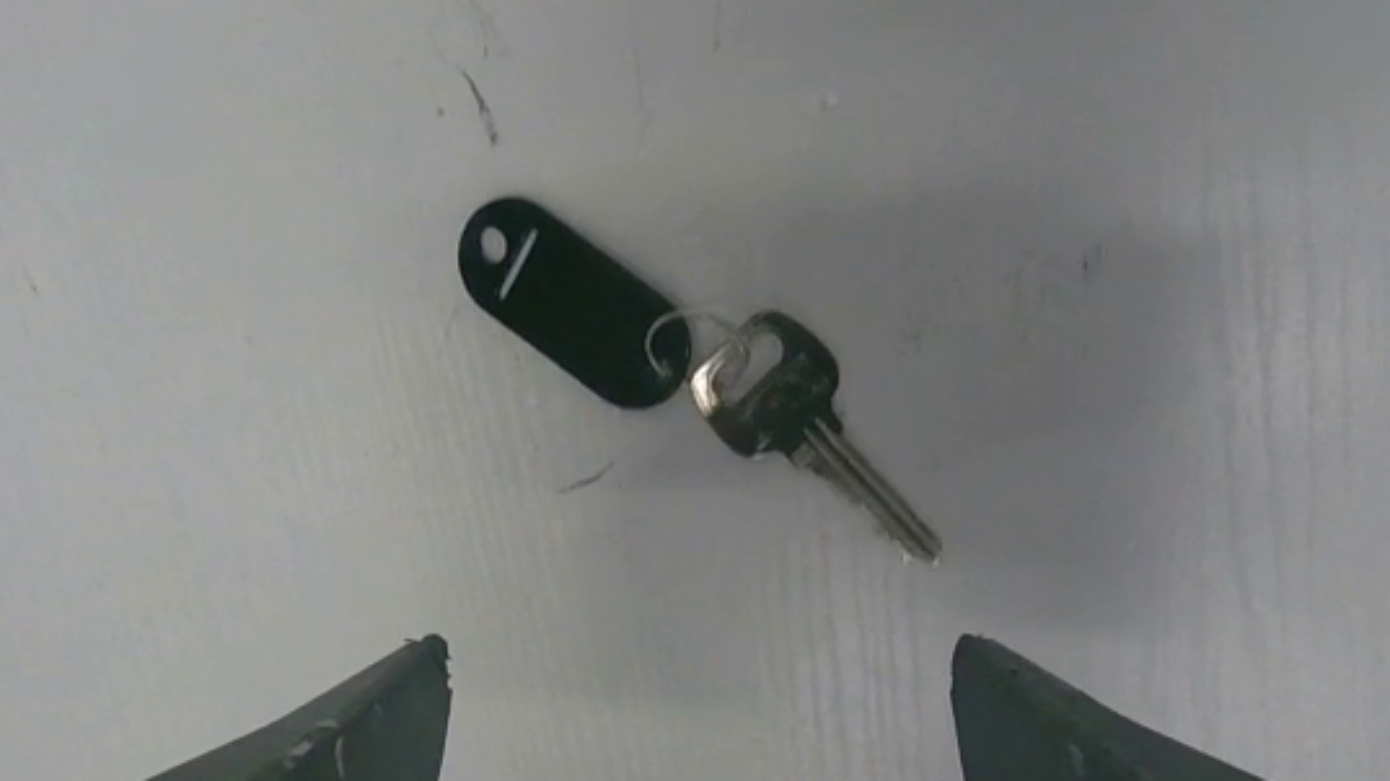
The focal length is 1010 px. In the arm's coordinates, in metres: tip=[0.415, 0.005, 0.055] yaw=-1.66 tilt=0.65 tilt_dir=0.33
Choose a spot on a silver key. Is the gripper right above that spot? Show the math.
Silver key: at (788, 407)
Where the gripper would land: (770, 572)
Gap right in the image ≈ 0.004 m
Gap up in the image ≈ 0.032 m
Image right, in the arm's axes = (cos(yaw), sin(yaw)) = (cos(-1.66), sin(-1.66)) = (-0.089, -0.996)
Image up, in the arm's axes = (-sin(yaw), cos(yaw)) = (0.996, -0.089)
Move = gap right × image right + gap up × image up = 0.004 × (-0.089, -0.996) + 0.032 × (0.996, -0.089) = (0.032, -0.007) m
Goal = tip + move = (0.415, 0.005) + (0.032, -0.007) = (0.447, -0.002) m
Length of the move = √(0.032² + (-0.007)²) = 0.033 m
Lined up (within 0.02 m)? 0.033 ≥ 0.02, so no
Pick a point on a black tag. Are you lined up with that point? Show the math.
Black tag: at (570, 298)
Where the gripper would land: (770, 572)
Gap right in the image ≈ -0.036 m
Gap up in the image ≈ 0.050 m
Image right, in the arm's axes = (cos(yaw), sin(yaw)) = (cos(-1.66), sin(-1.66)) = (-0.089, -0.996)
Image up, in the arm's axes = (-sin(yaw), cos(yaw)) = (0.996, -0.089)
Move = gap right × image right + gap up × image up = -0.036 × (-0.089, -0.996) + 0.050 × (0.996, -0.089) = (0.053, 0.031) m
Goal = tip + move = (0.415, 0.005) + (0.053, 0.031) = (0.468, 0.036) m
Length of the move = √(0.053² + 0.031²) = 0.061 m
Lined up (within 0.02 m)? 0.061 ≥ 0.02, so no
